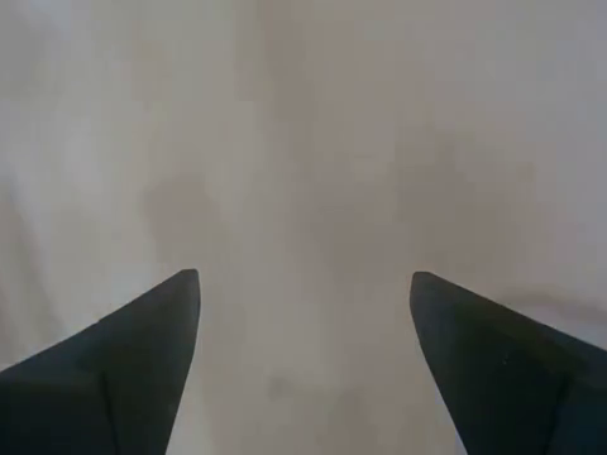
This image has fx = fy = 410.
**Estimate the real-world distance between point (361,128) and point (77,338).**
approximately 15cm

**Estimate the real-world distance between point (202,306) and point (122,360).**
approximately 17cm

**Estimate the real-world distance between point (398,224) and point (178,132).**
approximately 12cm

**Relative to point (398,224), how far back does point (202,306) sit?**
approximately 4cm

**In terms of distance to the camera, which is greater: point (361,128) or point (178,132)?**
point (178,132)

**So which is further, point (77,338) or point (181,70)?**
point (181,70)

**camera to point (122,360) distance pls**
approximately 6cm

